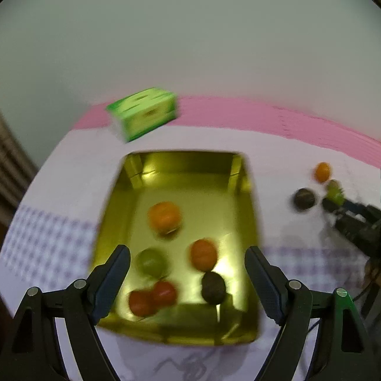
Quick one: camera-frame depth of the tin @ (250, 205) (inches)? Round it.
Maybe 8 inches.
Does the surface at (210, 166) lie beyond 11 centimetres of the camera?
yes
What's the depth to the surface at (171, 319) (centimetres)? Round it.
About 16 centimetres from the camera.
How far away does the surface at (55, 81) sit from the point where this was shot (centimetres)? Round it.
Somewhere near 40 centimetres.
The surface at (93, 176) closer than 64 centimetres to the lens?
yes
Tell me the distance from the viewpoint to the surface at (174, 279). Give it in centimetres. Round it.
I'd say 19 centimetres.
